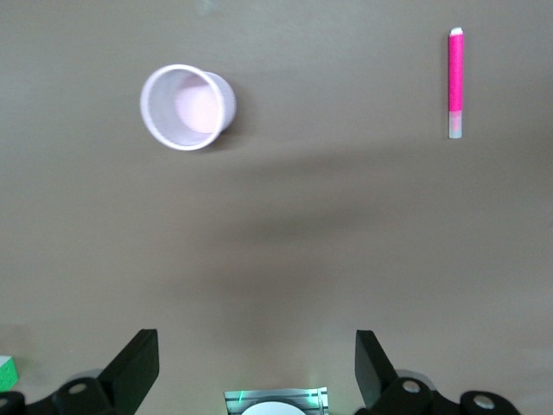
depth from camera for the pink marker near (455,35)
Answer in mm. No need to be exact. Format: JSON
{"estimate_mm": 387}

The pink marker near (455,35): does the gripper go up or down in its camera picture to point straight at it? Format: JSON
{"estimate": "up"}

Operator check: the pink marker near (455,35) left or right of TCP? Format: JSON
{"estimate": "right"}

